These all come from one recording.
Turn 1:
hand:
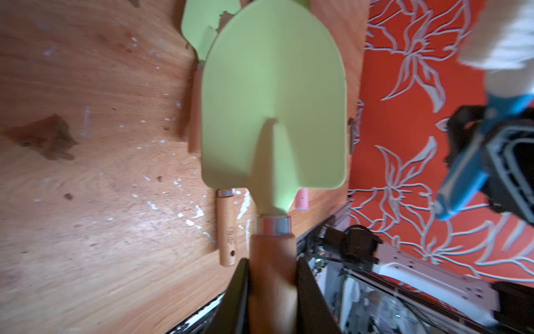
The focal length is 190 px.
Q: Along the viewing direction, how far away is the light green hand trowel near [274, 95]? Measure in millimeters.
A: 83
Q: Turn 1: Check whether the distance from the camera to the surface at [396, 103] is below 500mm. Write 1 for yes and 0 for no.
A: 0
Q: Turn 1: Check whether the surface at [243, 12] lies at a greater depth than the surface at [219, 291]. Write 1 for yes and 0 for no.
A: 0
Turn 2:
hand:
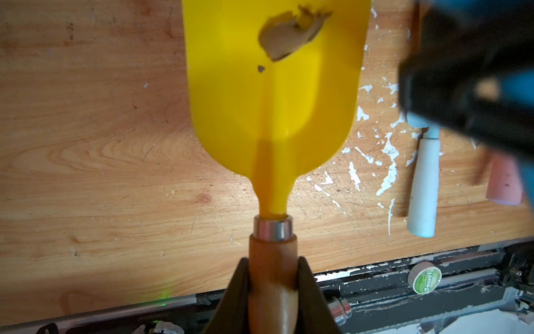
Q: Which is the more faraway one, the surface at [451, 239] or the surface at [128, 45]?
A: surface at [451, 239]
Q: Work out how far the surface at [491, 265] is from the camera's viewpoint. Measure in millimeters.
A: 295
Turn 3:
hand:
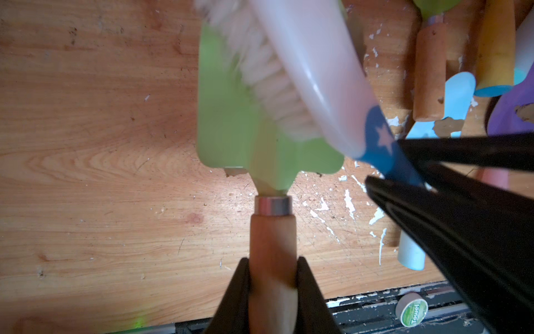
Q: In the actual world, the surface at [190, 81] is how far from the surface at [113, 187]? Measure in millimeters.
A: 110
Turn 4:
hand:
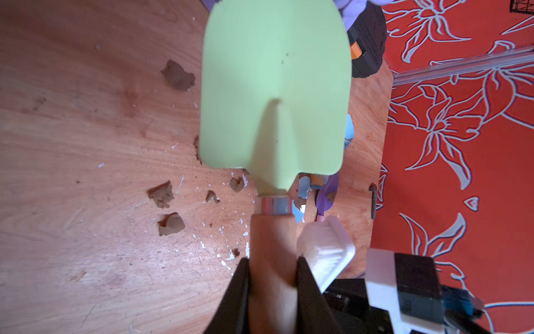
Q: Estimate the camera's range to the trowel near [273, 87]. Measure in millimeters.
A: 86
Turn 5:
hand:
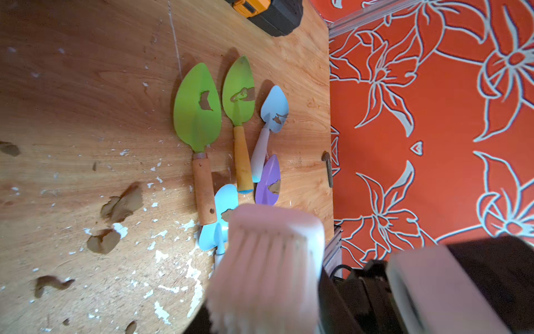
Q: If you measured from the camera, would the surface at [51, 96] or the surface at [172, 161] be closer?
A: surface at [51, 96]
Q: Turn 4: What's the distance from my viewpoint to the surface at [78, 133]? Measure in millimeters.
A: 163
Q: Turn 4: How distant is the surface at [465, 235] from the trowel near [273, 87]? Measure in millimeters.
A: 842
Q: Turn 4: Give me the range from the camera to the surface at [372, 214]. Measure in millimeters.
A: 682
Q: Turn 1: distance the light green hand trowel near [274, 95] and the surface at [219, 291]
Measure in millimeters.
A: 280
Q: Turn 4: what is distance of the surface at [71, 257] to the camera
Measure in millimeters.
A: 166
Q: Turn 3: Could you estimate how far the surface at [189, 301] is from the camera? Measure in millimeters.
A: 203
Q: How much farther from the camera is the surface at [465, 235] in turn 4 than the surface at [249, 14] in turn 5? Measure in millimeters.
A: 274
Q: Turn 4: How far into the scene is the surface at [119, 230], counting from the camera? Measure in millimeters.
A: 188
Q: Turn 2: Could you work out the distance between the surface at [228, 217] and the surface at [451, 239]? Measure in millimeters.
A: 310
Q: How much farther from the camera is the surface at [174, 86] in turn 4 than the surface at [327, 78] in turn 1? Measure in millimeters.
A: 129
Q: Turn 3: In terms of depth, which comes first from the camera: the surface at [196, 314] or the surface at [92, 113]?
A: surface at [92, 113]
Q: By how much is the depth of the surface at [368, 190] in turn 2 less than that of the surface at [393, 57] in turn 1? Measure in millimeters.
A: 454
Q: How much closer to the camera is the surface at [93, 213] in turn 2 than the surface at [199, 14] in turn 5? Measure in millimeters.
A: 82
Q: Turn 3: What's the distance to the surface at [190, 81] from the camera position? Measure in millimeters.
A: 158
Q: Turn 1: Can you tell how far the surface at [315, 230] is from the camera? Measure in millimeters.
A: 507
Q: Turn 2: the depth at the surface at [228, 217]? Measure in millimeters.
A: 205
